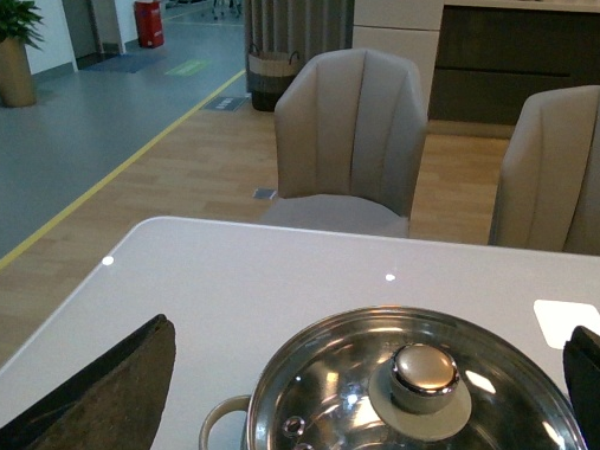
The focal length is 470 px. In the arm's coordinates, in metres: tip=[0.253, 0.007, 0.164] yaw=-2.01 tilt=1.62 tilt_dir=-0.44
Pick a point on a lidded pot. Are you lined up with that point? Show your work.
Lidded pot: at (258, 432)
Where the gripper would land, going straight down: below the picture
Offset right in the picture ≈ -0.049 m
Offset up in the picture ≈ 0.155 m
Picture right, in the arm's axes = (cos(yaw), sin(yaw)) = (cos(-2.01), sin(-2.01)) = (-0.425, -0.905)
Picture up, in the arm's axes = (-sin(yaw), cos(yaw)) = (0.905, -0.425)
Move = offset right * picture right + offset up * picture up = -0.049 * (-0.425, -0.905) + 0.155 * (0.905, -0.425) = (0.161, -0.022) m
New position = tip + move = (0.253, 0.007) + (0.161, -0.022) = (0.414, -0.015) m
Length of the move = sqrt(0.161^2 + (-0.022)^2) = 0.162 m
Lined up (within 0.02 m)? 0.162 >= 0.02, so no
